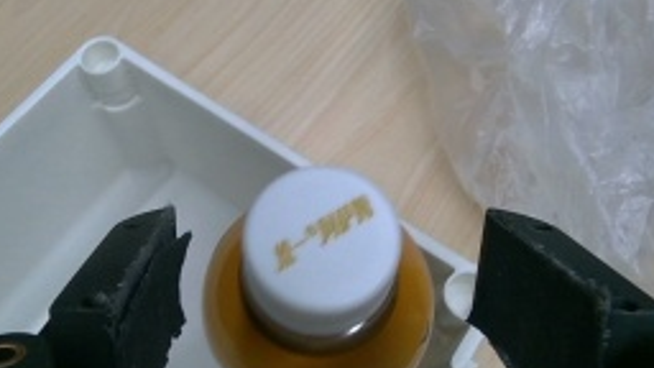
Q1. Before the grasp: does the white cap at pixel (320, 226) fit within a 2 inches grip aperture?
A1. Yes.

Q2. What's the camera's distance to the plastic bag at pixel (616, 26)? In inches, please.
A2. 9.0 inches.

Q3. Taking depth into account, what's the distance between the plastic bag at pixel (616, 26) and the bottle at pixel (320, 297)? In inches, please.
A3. 8.2 inches.

